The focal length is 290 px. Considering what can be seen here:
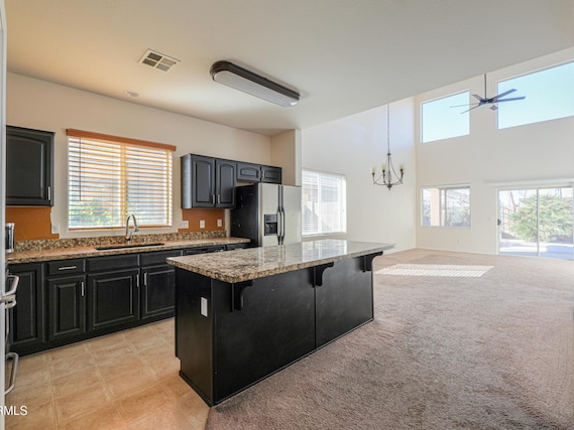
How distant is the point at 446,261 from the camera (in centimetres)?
738

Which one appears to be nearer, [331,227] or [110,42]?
[110,42]

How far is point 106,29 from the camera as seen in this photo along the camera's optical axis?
2.28 m

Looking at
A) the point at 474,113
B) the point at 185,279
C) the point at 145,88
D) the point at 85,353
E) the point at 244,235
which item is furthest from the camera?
the point at 474,113

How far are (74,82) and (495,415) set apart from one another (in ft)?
15.7

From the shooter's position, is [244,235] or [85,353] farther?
[244,235]

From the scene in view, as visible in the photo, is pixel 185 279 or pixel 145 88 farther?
pixel 145 88

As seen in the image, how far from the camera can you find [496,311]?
12.2 feet

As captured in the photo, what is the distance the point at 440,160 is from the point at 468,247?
110 inches

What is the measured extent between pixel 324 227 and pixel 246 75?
4143 millimetres

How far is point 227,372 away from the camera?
78.4 inches

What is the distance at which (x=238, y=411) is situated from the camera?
1.86m

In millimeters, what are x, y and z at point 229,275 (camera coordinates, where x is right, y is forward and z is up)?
(-351, 1732, -367)

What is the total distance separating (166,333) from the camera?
307 cm

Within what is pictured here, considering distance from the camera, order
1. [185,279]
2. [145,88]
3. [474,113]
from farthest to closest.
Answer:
[474,113] → [145,88] → [185,279]

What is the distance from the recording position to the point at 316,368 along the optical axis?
238cm

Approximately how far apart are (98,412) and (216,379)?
79 centimetres

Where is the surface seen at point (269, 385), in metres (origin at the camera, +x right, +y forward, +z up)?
(-0.13, 2.14, -1.27)

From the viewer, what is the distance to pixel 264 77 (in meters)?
3.14

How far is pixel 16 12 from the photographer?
2046 mm

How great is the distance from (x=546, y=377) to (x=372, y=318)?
4.99 feet

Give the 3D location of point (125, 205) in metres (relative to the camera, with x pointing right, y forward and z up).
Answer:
(-2.14, 3.74, 0.12)

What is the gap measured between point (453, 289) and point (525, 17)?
3802mm
